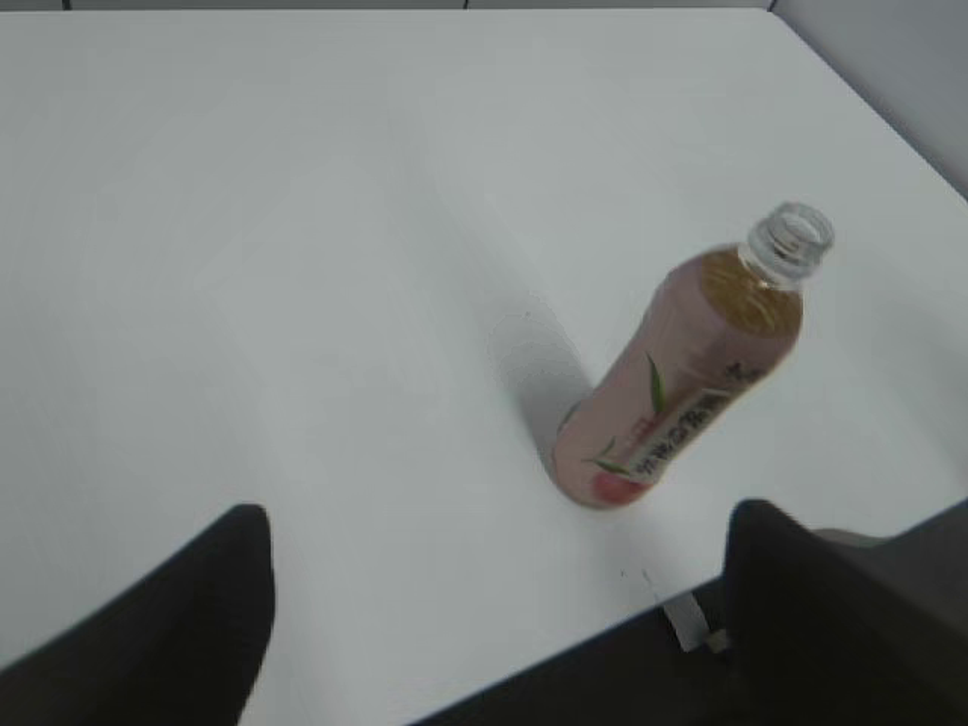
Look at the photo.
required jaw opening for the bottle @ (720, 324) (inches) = 2
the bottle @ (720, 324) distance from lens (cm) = 31
